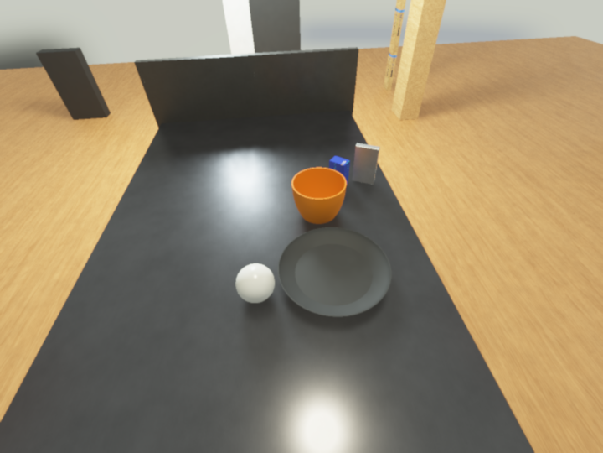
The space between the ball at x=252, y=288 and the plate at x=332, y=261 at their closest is 0.008 meters.
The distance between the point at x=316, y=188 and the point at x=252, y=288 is 0.255 meters.
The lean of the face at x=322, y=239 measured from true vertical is 64°.
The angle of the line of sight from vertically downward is 47°.
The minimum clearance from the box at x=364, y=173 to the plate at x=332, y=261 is 0.163 meters.
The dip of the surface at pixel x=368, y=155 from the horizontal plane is 90°.
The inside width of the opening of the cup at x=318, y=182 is 0.089 meters.
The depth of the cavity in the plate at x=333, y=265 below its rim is 0.014 meters.
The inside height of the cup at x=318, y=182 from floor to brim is 0.062 meters.
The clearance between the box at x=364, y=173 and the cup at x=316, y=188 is 0.076 meters.
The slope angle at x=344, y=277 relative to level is 0°.
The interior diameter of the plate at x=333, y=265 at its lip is 0.162 meters.
